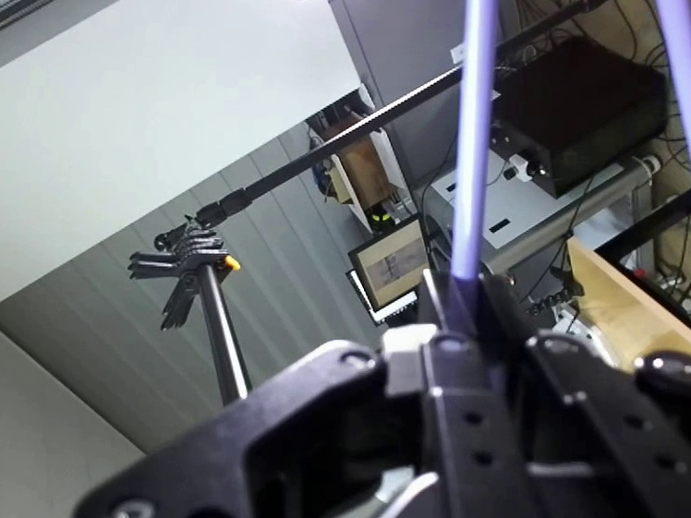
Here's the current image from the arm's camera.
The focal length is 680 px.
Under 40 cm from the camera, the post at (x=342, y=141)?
No.
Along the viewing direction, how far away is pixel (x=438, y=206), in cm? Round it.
299 cm, roughly.
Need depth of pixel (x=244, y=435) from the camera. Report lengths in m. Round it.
I'd estimate 0.10 m.
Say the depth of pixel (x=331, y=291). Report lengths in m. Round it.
The camera is 4.07 m from pixel (x=331, y=291).
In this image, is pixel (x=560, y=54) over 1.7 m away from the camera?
Yes.
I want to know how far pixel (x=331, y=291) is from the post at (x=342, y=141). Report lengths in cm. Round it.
I get 304 cm.
